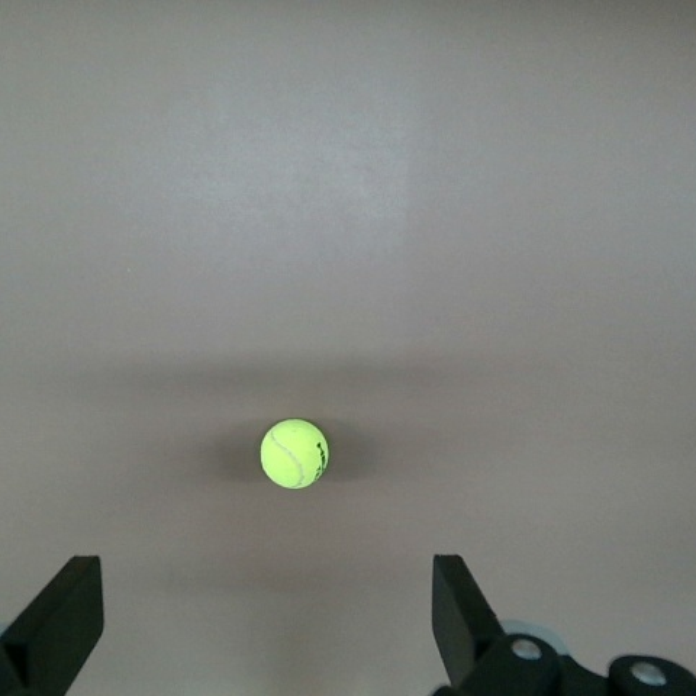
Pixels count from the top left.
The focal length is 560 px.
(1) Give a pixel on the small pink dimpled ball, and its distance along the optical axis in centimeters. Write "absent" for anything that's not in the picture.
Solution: absent
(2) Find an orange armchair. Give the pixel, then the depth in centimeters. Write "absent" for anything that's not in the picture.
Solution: absent
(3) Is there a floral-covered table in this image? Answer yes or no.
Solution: no
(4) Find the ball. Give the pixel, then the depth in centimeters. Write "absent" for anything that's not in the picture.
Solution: (295,454), 51.0 centimeters
